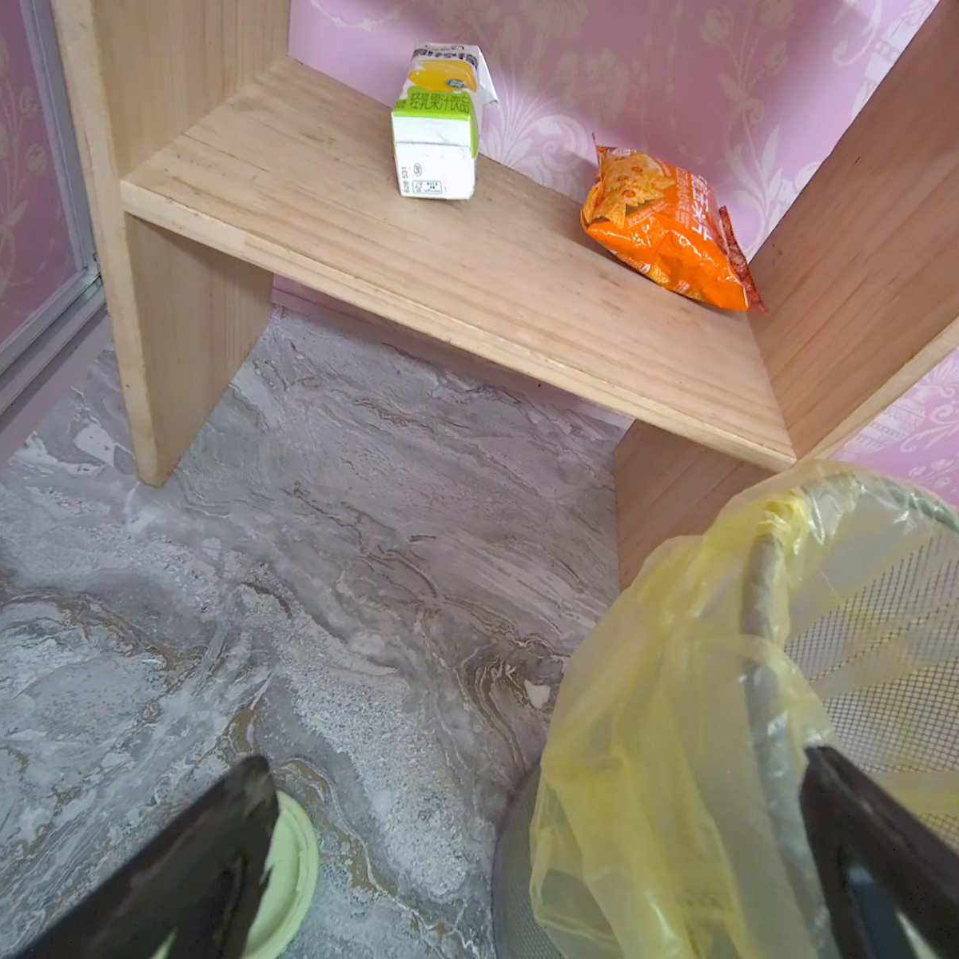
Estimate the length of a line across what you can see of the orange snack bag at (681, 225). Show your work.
Physical size: about 8.2 cm
Edges: (657, 283), (702, 177)
Size in the image = sqrt((702 - 657)^2 + (283 - 177)^2) = 115 px
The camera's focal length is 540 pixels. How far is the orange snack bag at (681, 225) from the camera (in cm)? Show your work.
Depth = focal length * physical size / size in the image = 540 * 8.2 / 115 = 38.5 cm
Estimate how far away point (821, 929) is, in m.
0.11
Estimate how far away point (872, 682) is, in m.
0.30
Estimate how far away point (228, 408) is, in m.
0.44
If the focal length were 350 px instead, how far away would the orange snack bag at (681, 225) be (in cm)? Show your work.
Depth = focal length * physical size / size in the image = 350 * 8.2 / 115 = 25.0 cm
